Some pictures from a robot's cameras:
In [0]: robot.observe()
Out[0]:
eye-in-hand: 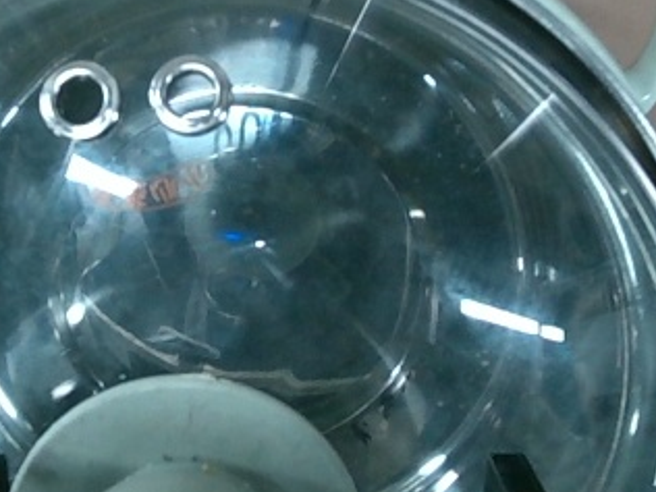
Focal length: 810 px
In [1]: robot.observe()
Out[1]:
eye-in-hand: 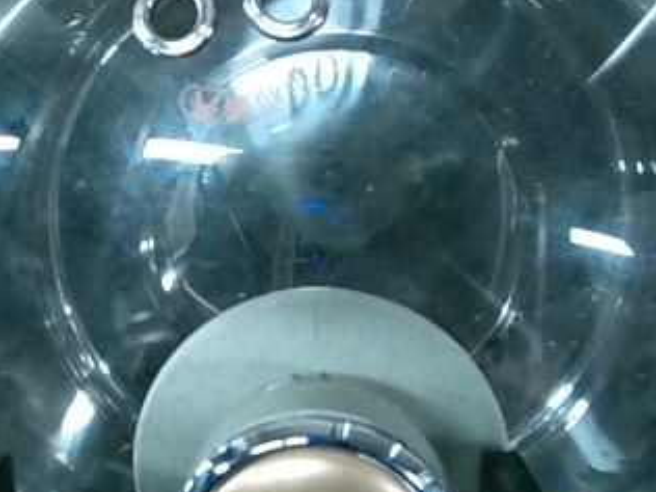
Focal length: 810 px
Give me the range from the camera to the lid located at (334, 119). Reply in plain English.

Roughly 17.2 centimeters.

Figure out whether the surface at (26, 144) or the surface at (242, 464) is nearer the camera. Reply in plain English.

Closer: the surface at (242, 464)

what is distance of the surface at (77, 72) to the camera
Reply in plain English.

Somewhere near 16.9 centimeters.

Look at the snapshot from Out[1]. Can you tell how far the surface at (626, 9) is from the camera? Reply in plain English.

Approximately 15.8 centimeters.

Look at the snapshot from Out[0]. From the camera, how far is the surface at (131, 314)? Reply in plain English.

I'd say 18.9 centimeters.

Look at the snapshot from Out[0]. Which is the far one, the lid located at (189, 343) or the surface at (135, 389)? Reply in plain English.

It would be the lid located at (189, 343).

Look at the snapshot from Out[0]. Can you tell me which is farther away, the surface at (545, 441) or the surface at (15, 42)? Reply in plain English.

I think the surface at (545, 441).

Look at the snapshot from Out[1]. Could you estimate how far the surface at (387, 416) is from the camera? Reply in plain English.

It's roughly 13.7 centimeters from the lens.

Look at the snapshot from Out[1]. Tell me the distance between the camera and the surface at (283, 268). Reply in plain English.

The camera is 18.2 centimeters from the surface at (283, 268).

